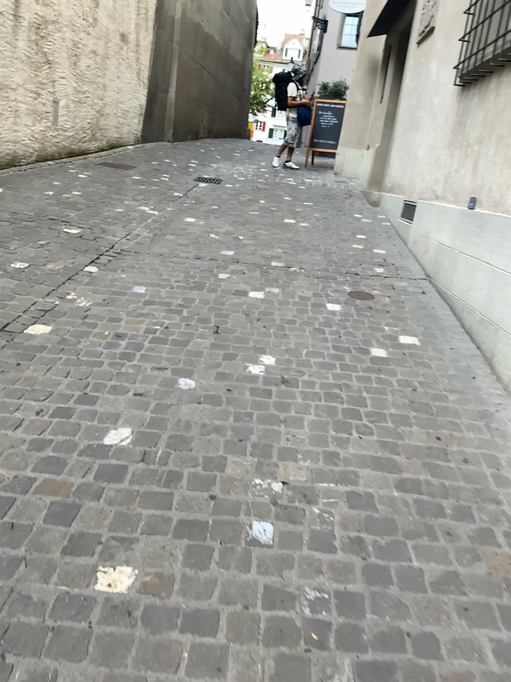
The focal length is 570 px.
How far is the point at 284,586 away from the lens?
1.53 m

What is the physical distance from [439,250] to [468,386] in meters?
1.66

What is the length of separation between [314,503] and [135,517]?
571 mm

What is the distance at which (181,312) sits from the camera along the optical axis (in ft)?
10.8

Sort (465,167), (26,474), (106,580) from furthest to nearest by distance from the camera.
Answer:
(465,167) > (26,474) > (106,580)

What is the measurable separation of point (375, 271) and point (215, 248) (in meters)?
1.28

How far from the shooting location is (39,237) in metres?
4.32

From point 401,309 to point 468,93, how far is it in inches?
61.6

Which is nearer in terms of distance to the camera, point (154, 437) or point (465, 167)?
point (154, 437)

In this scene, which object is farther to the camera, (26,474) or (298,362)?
(298,362)

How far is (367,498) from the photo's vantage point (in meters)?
1.91

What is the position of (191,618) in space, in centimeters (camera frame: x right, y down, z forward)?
(-16, 71, 141)

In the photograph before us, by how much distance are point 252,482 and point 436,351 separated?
1.56m

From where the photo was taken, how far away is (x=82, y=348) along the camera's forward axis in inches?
109

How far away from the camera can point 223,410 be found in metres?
2.36

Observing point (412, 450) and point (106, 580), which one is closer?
point (106, 580)

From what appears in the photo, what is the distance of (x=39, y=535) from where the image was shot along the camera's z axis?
1624mm

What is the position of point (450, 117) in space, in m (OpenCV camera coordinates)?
(1.44, -1.59, 4.18)

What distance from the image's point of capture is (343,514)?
5.99ft

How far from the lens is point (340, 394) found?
2.56m

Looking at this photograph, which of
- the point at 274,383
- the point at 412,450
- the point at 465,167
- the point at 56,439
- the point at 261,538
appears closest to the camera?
the point at 261,538

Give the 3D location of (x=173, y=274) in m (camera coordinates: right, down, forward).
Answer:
(-0.56, -0.40, 3.90)

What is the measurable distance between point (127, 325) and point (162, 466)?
4.14 feet
